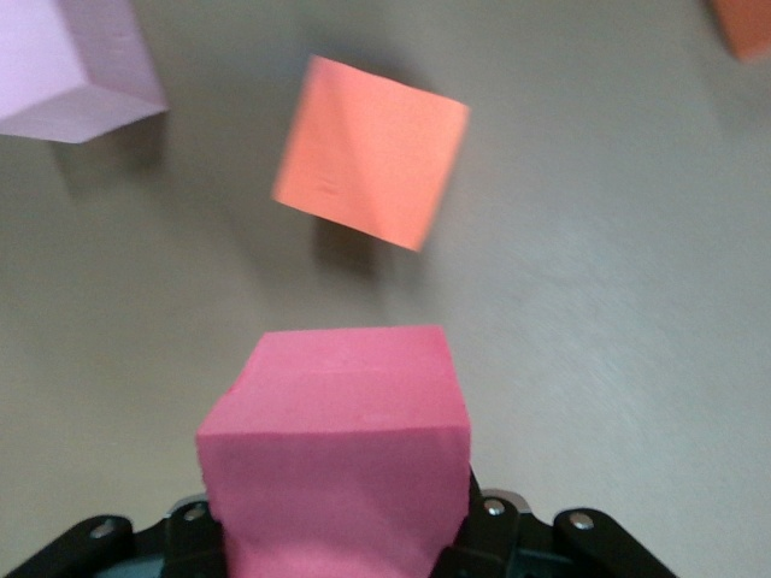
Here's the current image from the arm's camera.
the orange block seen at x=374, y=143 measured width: 6.3 cm
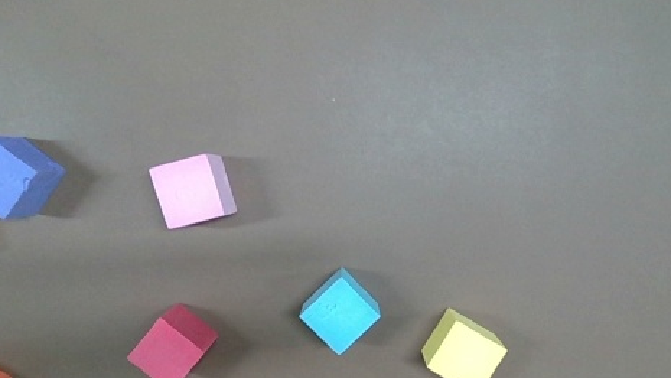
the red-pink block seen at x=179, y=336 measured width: 7.7 cm
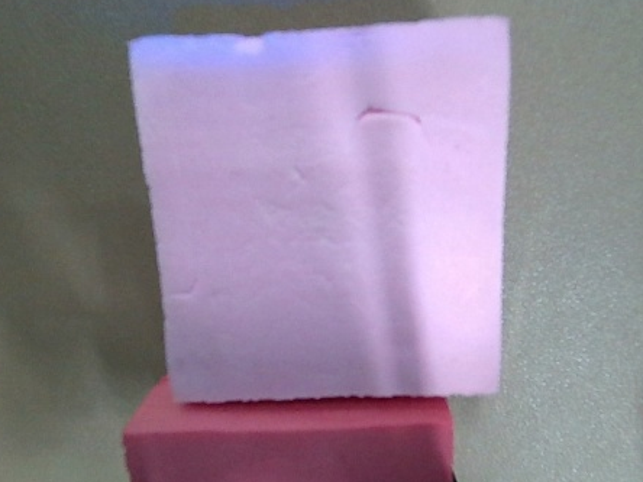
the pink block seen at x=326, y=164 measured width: 5.8 cm
